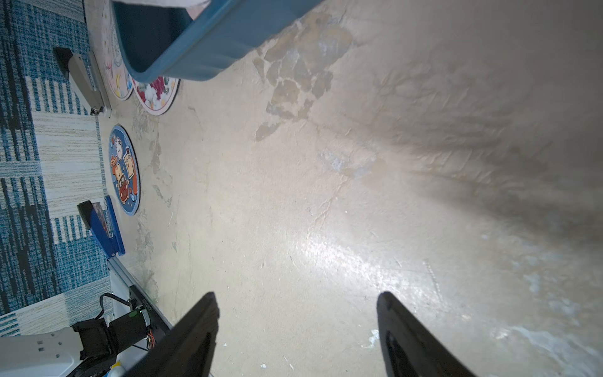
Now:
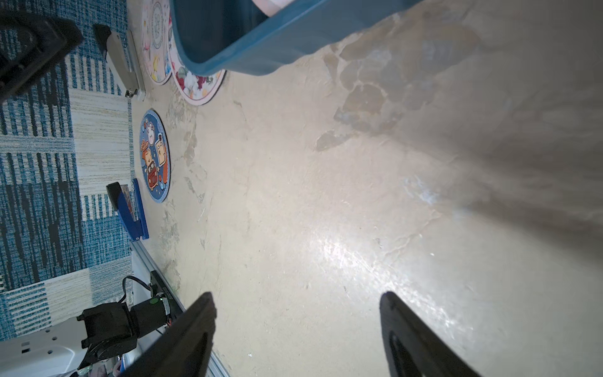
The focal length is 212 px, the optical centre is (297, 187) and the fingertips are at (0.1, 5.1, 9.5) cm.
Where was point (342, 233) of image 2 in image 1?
[283, 209]
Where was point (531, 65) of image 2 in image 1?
[385, 53]
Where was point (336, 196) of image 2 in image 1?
[275, 178]
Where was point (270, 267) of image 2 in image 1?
[232, 254]
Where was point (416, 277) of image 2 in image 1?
[338, 233]
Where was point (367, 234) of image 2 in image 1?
[301, 205]
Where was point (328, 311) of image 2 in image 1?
[281, 282]
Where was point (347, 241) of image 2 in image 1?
[287, 215]
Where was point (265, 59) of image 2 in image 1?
[200, 65]
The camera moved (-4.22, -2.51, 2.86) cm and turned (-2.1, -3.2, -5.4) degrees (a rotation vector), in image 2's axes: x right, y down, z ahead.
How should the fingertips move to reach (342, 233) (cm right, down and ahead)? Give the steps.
In image 1: (283, 209)
Lens distortion: small
With the camera's turn undone = (283, 209) rotated by (2.1, 3.2, 5.4) degrees = (293, 200)
Parallax in x = 293 - 342 = -49 px
Pixels from centre = 293 - 297 = -4 px
Depth = (focal length * move right - pixels from centre * move ahead) / parallax = (212 * (-4.22) - (-4) * 2.86) / (-49) = (-894.64 - (-11.44)) / (-49) = -883.2 / (-49) = 18.0 cm
Right of the camera ~ 3.8 cm
Down from the camera ~ 3.7 cm
From the fingertips = (right, down, depth) - fingertips = (3.8, 3.7, 18.0) - (0.1, 5.1, 9.5) = (3.7, -1.4, 8.5) cm
If I closed now, would that point be between the fingertips? no
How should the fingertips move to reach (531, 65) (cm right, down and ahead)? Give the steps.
In image 1: (385, 53)
Lens distortion: small
With the camera's turn undone = (385, 53) rotated by (2.1, 3.2, 5.4) degrees = (415, 48)
Parallax in x = 415 - 531 = -116 px
Pixels from centre = 415 - 297 = 118 px
Depth = (focal length * move right - pixels from centre * move ahead) / parallax = (212 * (-4.22) - 118 * 2.86) / (-116) = (-894.64 - 337.48) / (-116) = -1232.12 / (-116) = 10.6 cm
Right of the camera ~ 11.8 cm
Down from the camera ~ -5.7 cm
From the fingertips = (right, down, depth) - fingertips = (11.8, -5.7, 10.6) - (0.1, 5.1, 9.5) = (11.7, -10.8, 1.1) cm
If I closed now, would that point be between the fingertips? no
